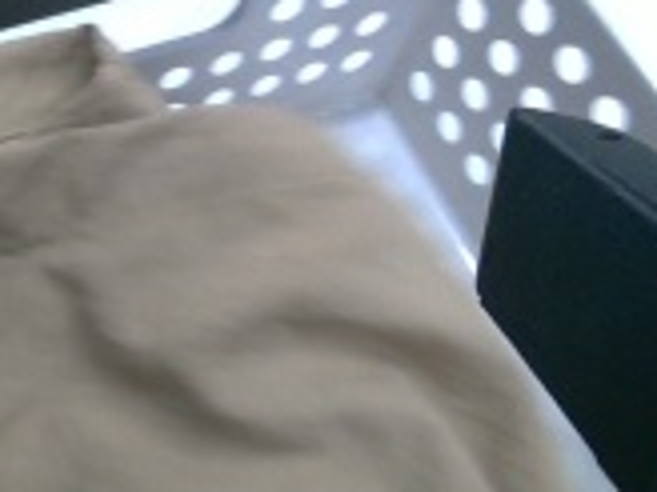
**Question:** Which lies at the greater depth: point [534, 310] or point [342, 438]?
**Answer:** point [342, 438]

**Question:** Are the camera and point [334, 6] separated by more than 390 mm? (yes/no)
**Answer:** no

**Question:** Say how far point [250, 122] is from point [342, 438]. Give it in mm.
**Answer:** 66

